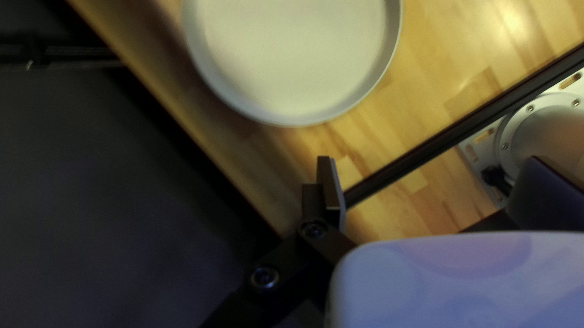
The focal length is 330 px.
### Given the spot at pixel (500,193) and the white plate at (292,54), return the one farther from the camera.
the spot at pixel (500,193)

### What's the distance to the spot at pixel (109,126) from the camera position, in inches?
15.5 in

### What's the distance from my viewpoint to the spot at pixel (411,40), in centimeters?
36.7 cm

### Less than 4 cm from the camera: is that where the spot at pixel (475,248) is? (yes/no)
no

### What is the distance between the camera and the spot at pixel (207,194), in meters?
0.468 m

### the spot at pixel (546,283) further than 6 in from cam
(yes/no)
no

